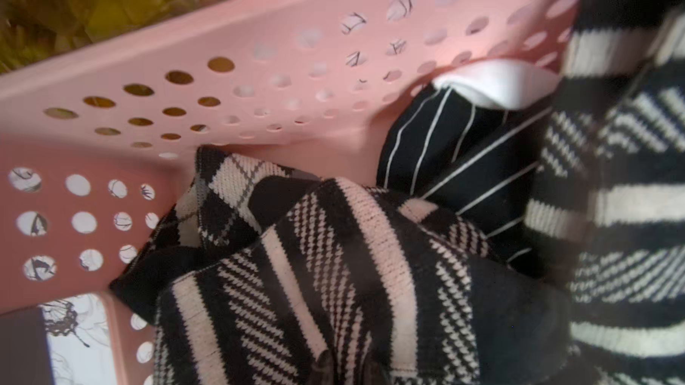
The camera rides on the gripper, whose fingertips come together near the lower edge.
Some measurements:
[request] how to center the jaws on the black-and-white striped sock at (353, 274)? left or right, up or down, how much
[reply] 0.0 inches right and 1.3 inches up should do it.
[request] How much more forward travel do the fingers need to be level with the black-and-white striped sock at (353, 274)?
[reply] Roughly 0.3 inches.
